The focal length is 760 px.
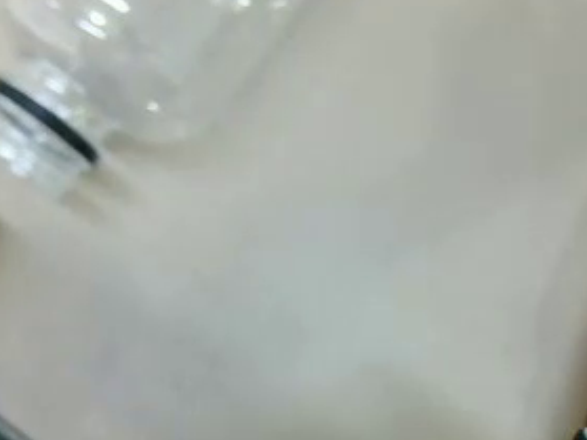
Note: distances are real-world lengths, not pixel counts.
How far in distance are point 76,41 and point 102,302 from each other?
0.307 ft

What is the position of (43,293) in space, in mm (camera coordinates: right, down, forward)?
(-84, 24, 248)

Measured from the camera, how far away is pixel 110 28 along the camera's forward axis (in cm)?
26.6

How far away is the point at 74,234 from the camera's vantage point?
0.252 meters

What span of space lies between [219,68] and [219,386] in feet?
0.357

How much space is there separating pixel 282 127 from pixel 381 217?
4.6cm

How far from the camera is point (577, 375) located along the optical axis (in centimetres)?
25.4

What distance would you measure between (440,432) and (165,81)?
0.502 feet

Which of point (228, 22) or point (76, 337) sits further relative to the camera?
point (228, 22)

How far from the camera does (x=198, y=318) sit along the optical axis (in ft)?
0.820

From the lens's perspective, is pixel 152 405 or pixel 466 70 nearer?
pixel 152 405

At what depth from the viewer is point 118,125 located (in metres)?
0.260

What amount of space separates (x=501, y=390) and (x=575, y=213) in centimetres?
6.9

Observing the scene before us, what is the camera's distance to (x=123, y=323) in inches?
9.77

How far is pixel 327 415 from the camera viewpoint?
247mm

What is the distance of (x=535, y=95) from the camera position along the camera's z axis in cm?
27.2

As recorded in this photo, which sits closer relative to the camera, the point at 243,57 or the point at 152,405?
the point at 152,405

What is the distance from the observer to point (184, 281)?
252mm

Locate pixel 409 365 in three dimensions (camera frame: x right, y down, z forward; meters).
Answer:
(0.039, 0.048, 0.251)

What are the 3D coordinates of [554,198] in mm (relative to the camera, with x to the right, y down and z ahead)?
(93, -9, 265)

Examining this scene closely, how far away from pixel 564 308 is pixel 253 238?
11.2cm
